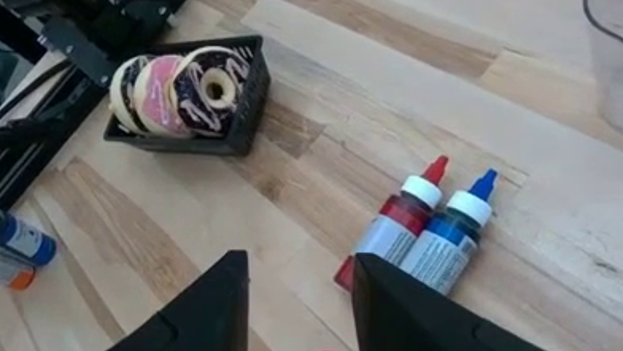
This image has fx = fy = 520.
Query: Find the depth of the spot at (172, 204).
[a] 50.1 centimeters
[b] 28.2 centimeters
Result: [a]
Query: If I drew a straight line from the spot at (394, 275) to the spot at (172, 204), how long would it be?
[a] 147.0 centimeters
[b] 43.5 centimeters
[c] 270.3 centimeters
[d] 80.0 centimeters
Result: [b]
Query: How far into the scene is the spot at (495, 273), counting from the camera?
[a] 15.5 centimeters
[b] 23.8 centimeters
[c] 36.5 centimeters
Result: [c]
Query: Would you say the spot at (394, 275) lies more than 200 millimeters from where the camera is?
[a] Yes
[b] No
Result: [b]
